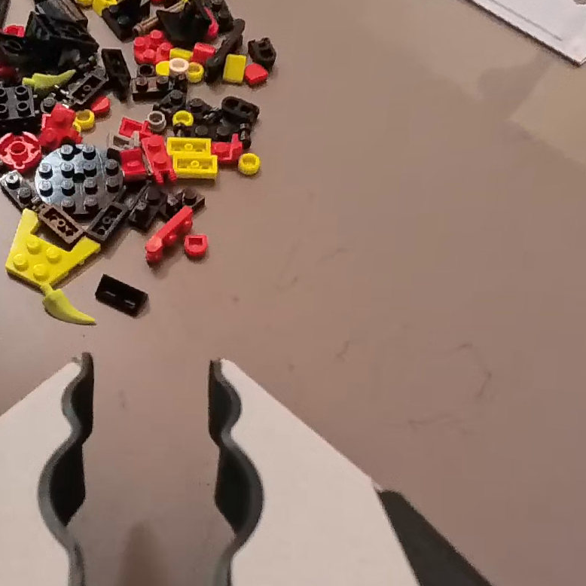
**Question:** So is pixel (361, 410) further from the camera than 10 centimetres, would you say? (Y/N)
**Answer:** Y

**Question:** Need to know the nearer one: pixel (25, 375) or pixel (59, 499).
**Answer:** pixel (59, 499)

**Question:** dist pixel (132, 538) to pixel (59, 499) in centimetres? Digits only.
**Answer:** 8

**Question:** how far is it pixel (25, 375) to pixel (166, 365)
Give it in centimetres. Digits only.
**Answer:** 5

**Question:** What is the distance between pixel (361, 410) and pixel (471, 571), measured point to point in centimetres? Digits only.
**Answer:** 12

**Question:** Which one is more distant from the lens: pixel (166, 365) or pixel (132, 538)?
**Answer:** pixel (166, 365)

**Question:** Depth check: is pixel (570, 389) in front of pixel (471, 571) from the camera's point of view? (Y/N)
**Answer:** N

